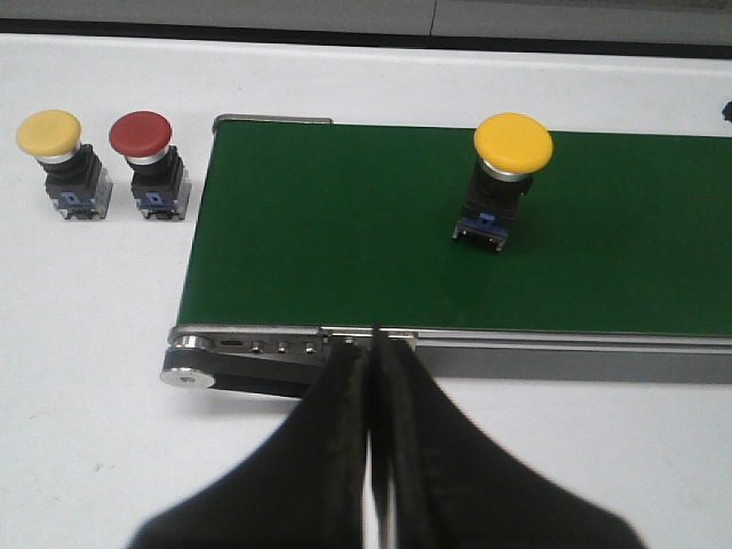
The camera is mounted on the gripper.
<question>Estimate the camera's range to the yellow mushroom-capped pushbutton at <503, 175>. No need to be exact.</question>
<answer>29 cm</answer>
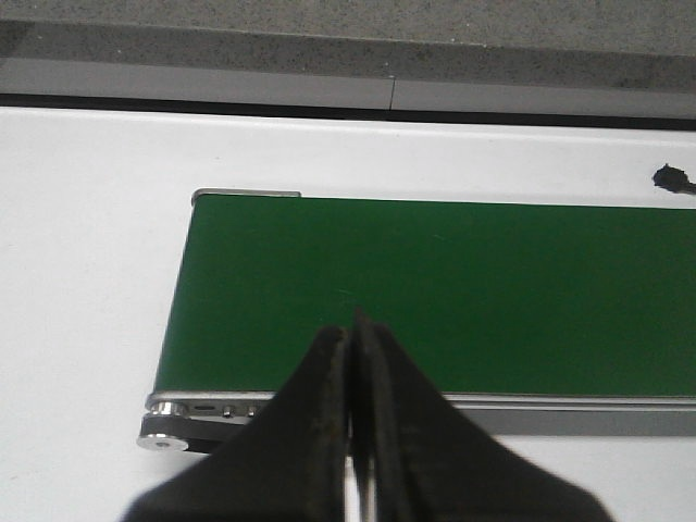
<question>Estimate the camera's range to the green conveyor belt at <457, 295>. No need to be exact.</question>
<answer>36 cm</answer>
